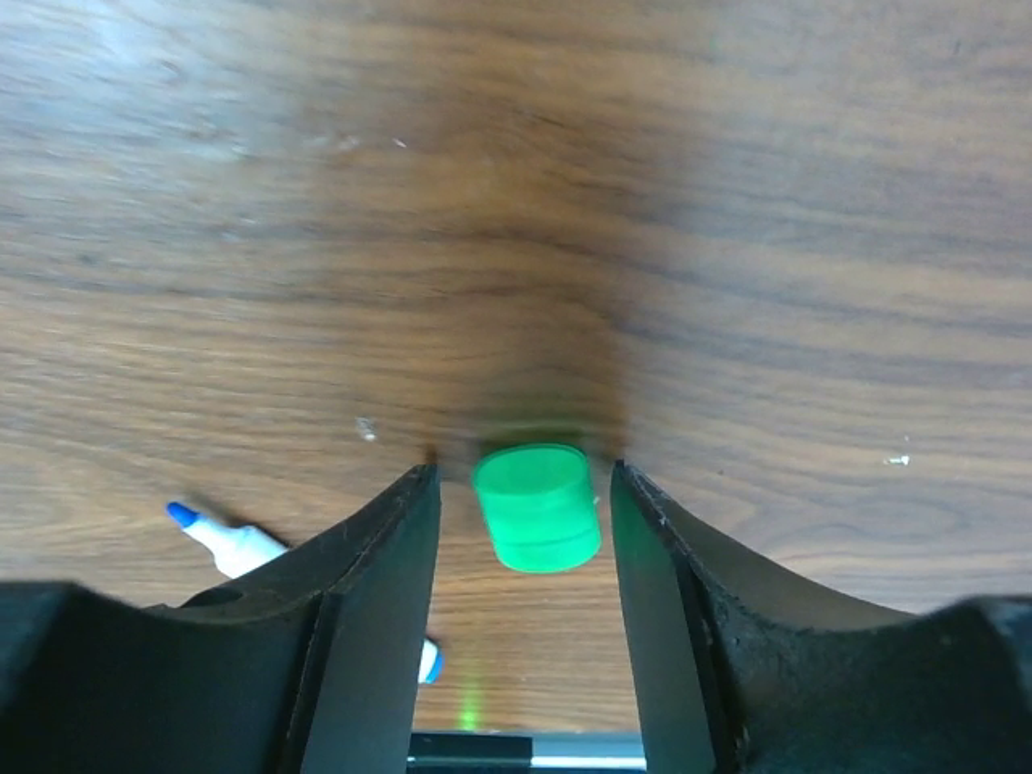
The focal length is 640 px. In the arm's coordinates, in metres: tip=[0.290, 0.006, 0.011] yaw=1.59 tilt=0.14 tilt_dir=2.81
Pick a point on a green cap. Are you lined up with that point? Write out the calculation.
Green cap: pixel (532, 487)
Where the gripper would land: (522, 473)
Error right in the image: about 0.002 m
Error up in the image: about 0.005 m (measured in the arm's xy plane; from this camera angle, the point appears below the landing spot)
Image right, in the arm's axes = (cos(yaw), sin(yaw)) = (cos(1.59), sin(1.59)) = (-0.019, 1.000)
Image up, in the arm's axes = (-sin(yaw), cos(yaw)) = (-1.000, -0.019)
Move = error right * image right + error up * image up = 0.002 * (-0.019, 1.000) + 0.005 * (-1.000, -0.019) = (-0.005, 0.002) m
New position = tip + move = (0.290, 0.006) + (-0.005, 0.002) = (0.285, 0.008) m
Length of the move = sqrt((-0.005)^2 + 0.002^2) = 0.005 m
Lined up (within 0.02 m)? 0.005 < 0.02, so yes
